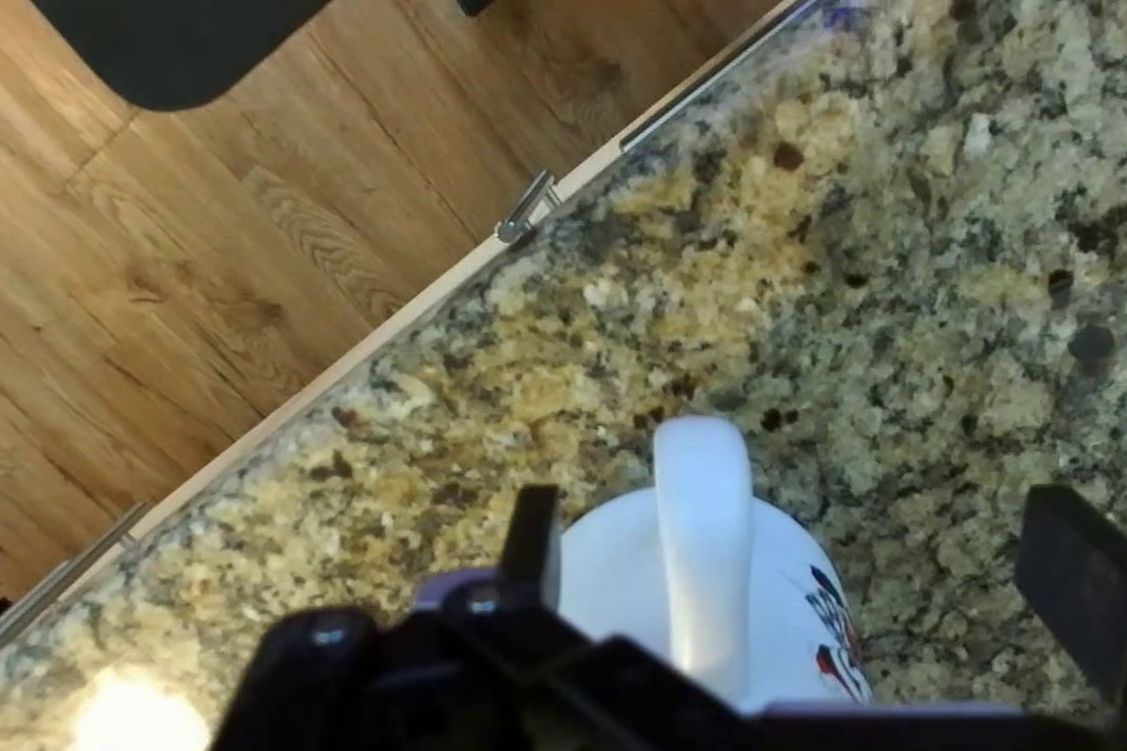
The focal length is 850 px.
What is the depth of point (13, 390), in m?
1.140
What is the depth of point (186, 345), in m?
1.117
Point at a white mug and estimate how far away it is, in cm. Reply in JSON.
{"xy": [696, 573], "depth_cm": 16.4}
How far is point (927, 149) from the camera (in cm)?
21.7
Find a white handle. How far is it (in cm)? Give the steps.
Pixel: (700, 460)
Opposite edges: (662, 563), (751, 555)
Size in pixels = √((751 − 662)² + (563 − 555)²) = 89 px
Physical size ≈ 1.7 cm
Depth = focal length × physical size ÷ size in pixels = 850 × 1.7 ÷ 89 = 16.2 cm
